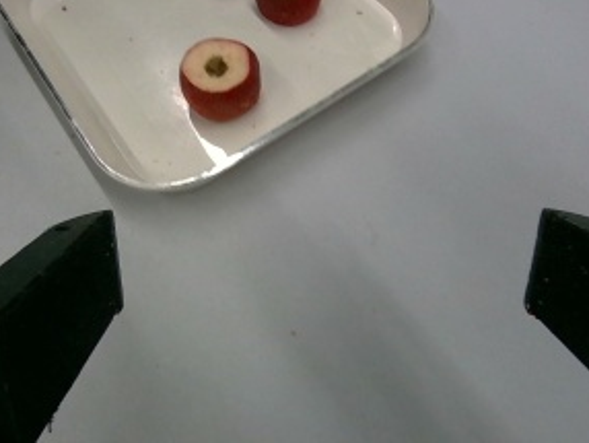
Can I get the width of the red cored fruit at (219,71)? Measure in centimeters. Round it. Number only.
3
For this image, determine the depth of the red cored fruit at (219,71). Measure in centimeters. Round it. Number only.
17
